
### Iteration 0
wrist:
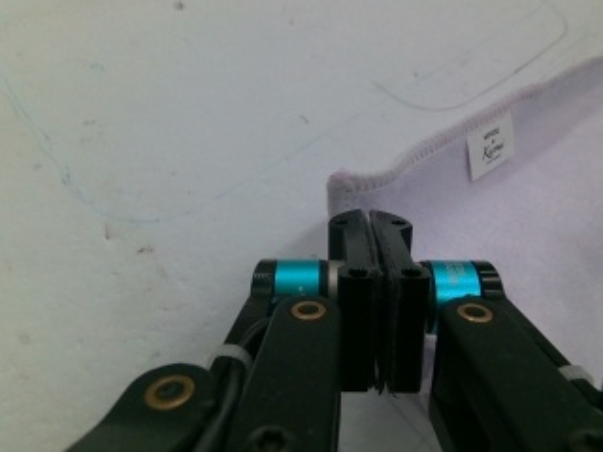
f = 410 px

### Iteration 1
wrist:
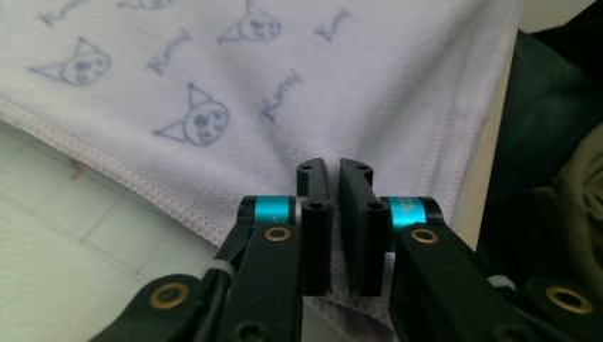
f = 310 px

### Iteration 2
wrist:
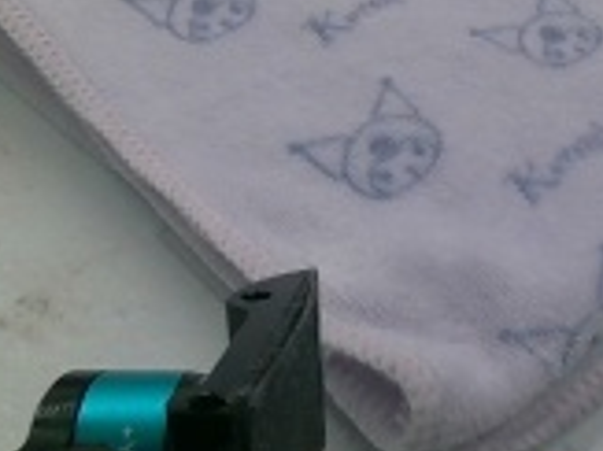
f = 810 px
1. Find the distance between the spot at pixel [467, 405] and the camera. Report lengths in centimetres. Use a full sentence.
Looking through the camera, the spot at pixel [467, 405] is about 12.6 cm away.
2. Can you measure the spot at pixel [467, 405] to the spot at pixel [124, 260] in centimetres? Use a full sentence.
The spot at pixel [124, 260] lies at a distance from the spot at pixel [467, 405] of about 7.8 cm.
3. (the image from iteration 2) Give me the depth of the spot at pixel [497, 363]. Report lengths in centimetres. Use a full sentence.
The photo places the spot at pixel [497, 363] at a depth of 13.0 cm.
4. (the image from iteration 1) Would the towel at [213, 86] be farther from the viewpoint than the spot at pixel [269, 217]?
yes
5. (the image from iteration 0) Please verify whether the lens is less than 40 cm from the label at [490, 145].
yes
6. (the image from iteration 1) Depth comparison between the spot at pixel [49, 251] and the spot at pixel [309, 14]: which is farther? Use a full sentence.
Comparing the spot at pixel [49, 251] with the spot at pixel [309, 14], the object at greater depth is the spot at pixel [309, 14].
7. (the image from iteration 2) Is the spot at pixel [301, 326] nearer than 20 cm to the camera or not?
yes
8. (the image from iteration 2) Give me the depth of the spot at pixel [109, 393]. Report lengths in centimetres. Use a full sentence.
The scene depth at the spot at pixel [109, 393] is 8.4 cm.
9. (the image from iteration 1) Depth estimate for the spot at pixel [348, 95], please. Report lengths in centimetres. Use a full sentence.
The spot at pixel [348, 95] is at a depth of 14.0 cm.
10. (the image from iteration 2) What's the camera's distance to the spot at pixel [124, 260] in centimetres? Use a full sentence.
The spot at pixel [124, 260] has a depth from the camera of 16.8 cm.
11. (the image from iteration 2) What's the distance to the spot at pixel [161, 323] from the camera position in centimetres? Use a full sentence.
The z-distance from the camera to the spot at pixel [161, 323] is 15.8 cm.
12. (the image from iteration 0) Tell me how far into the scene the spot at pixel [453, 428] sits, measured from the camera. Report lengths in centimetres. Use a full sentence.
From the lens, the spot at pixel [453, 428] is about 6.9 cm away.
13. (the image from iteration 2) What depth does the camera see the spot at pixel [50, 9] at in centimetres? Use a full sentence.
The spot at pixel [50, 9] lies at roughly 19.3 cm from the camera.
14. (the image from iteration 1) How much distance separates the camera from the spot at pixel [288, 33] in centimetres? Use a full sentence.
The spot at pixel [288, 33] is at a depth of 15.9 cm.
